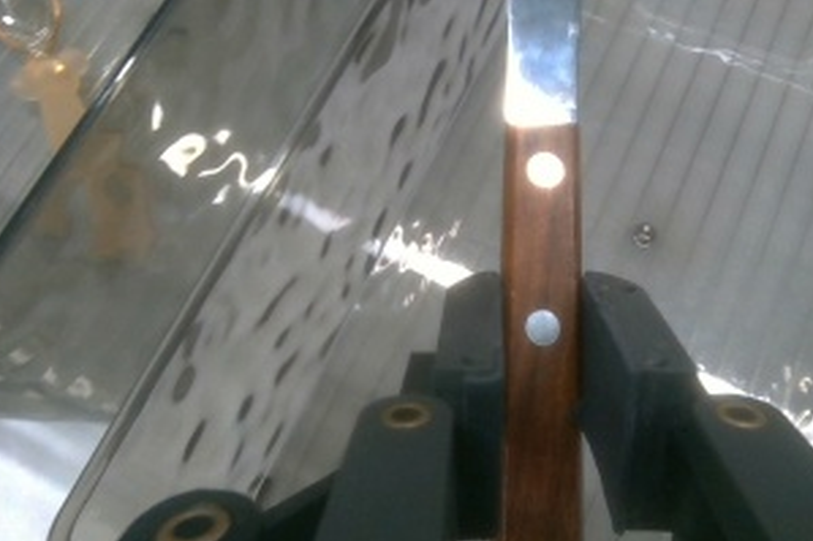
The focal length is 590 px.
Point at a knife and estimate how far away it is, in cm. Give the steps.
Location: (539, 210)
Edge pixels: (504, 280), (580, 280)
Size in pixels = 580 - 504 = 76 px
Real size ≈ 1.1 cm
Distance from the camera = focal length × real size / size in pixels = 590 × 1.1 / 76 = 8.5 cm
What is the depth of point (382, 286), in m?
0.188
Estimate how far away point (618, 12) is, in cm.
21.3
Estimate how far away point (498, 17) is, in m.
0.198
